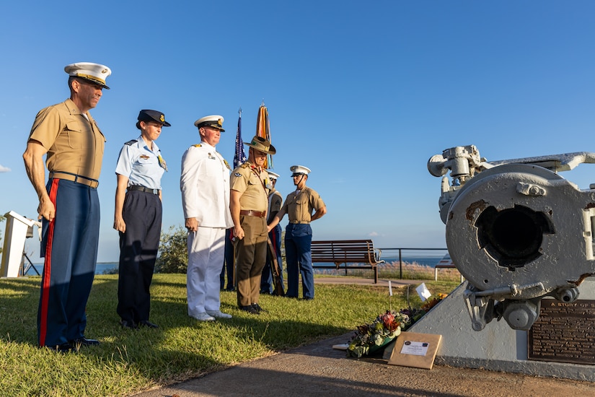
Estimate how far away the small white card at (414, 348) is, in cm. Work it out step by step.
Endpoints: (402, 347), (427, 349)
Physical span ≈ 20.3 cm
Span in the image = √((427 − 402)² + (349 − 347)²) = 25 px
Focal length ≈ 460 px
Depth = focal length × physical span / span in the image = 460 × 20.3 / 25 = 373.5 cm
